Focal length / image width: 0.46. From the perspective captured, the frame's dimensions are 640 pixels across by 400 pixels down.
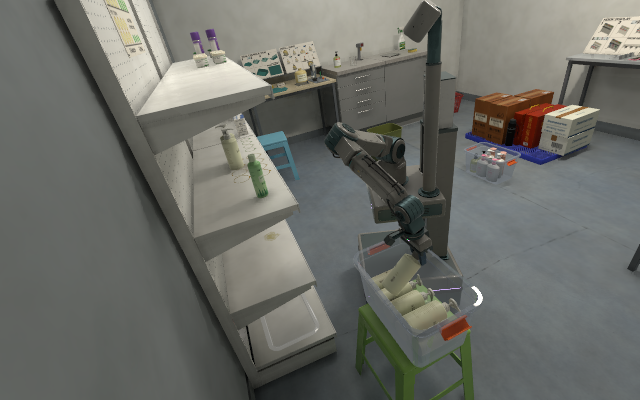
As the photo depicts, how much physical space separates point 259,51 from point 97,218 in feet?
11.332

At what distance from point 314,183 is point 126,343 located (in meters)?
2.626

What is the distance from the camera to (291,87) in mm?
3350

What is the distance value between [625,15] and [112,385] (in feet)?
13.504

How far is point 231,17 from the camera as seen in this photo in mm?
3262

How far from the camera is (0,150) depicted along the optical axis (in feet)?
1.190

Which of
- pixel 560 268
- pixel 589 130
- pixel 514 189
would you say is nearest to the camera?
pixel 560 268

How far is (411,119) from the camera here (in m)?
4.053

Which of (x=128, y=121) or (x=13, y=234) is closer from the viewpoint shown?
(x=13, y=234)

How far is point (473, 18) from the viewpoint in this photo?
13.239 feet

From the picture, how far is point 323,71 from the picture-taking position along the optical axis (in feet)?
12.134

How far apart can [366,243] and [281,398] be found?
89.5 centimetres

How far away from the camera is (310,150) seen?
3838 millimetres

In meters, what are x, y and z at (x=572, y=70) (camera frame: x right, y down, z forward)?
(2.609, -1.338, 3.142)

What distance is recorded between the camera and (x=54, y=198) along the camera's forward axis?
43.5 centimetres

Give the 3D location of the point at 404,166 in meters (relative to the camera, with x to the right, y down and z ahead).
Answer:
(0.382, -0.151, 1.375)

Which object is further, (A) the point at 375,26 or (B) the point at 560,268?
(A) the point at 375,26

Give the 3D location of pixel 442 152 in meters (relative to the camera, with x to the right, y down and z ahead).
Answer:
(0.522, -0.202, 1.296)

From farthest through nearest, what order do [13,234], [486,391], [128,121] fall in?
[486,391]
[128,121]
[13,234]

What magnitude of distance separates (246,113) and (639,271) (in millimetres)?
3683

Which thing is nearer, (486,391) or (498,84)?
(486,391)

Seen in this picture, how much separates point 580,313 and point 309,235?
164.5cm

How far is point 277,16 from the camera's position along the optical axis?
3.408 metres
